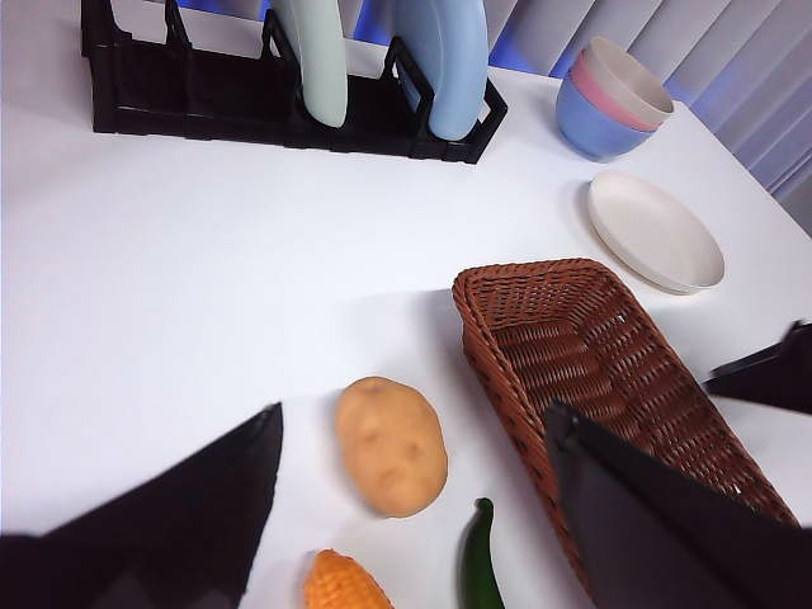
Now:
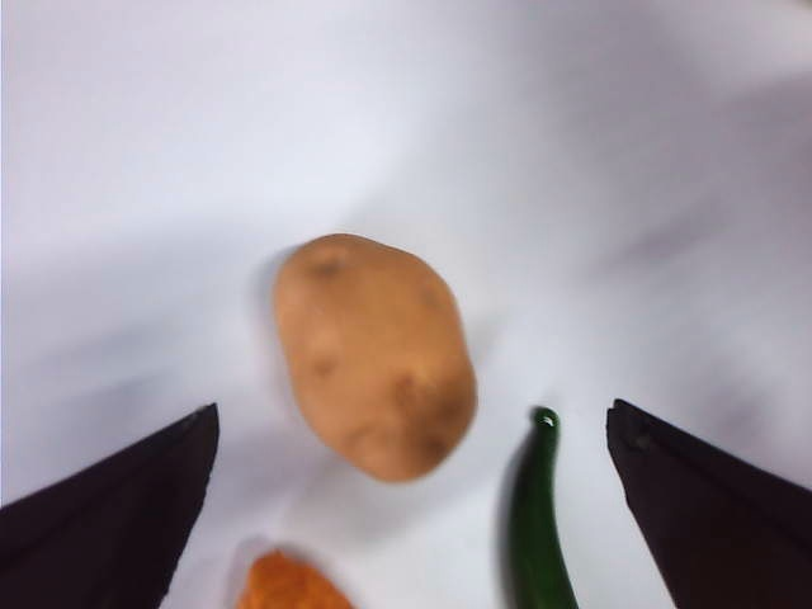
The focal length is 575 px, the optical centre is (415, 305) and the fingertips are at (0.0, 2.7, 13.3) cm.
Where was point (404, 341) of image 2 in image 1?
[414, 427]
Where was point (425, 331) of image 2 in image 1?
[425, 425]
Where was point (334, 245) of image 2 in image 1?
[375, 380]
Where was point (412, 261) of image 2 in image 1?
[417, 392]
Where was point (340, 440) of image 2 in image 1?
[377, 478]
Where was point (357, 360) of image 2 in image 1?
[389, 434]
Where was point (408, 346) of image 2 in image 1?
[416, 429]
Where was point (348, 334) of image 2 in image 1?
[384, 420]
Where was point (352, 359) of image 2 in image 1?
[386, 433]
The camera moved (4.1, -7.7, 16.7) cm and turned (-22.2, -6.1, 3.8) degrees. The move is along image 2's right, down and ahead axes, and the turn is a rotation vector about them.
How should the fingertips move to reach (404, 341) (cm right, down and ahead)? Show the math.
Match in image 1: (414, 427)
Lens distortion: small
Corrected for the turn = (414, 427) rotated by (22.2, 6.1, -3.8) degrees = (477, 199)
Parallax in y = 199 - 341 = -142 px
Pixels from centre = 199 - 305 = -106 px
Depth = (focal length * move down - pixels from centre * move ahead) / parallax = (575 * (-7.7) - (-106) * 16.7) / (-142) = (-4427.5 - (-1770.2)) / (-142) = -2657.3 / (-142) = 18.7 cm
Right of the camera = (x - centre x) * depth / focal length = (404 - 415) * 18.7 / 575 = -0.4 cm
Down from the camera = (y - centre y) * depth / focal length = (341 - 305) * 18.7 / 575 = 1.2 cm
From the fingertips = (right, down, depth) - fingertips = (-0.4, 1.2, 18.7) - (0.0, 2.7, 13.3) = (-0.4, -1.5, 5.4) cm
If I closed now, would that point be between the fingertips? no
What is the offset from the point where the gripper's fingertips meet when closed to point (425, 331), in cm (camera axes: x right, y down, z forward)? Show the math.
Match in image 1: (425, 425)
Lens distortion: small
Corrected for the turn = (425, 425) rotated by (22.2, 6.1, -3.8) degrees = (488, 196)
Parallax in y = 196 - 331 = -135 px
Pixels from centre = 196 - 305 = -109 px
Depth = (focal length * move down - pixels from centre * move ahead) / parallax = (575 * (-7.7) - (-109) * 16.7) / (-135) = (-4427.5 - (-1820.3)) / (-135) = -2607.2 / (-135) = 19.3 cm
Right of the camera = (x - centre x) * depth / focal length = (425 - 415) * 19.3 / 575 = 0.3 cm
Down from the camera = (y - centre y) * depth / focal length = (331 - 305) * 19.3 / 575 = 0.9 cm
From the fingertips = (right, down, depth) - fingertips = (0.3, 0.9, 19.3) - (0.0, 2.7, 13.3) = (0.3, -1.8, 6.0) cm
If I closed now, would that point be between the fingertips? no
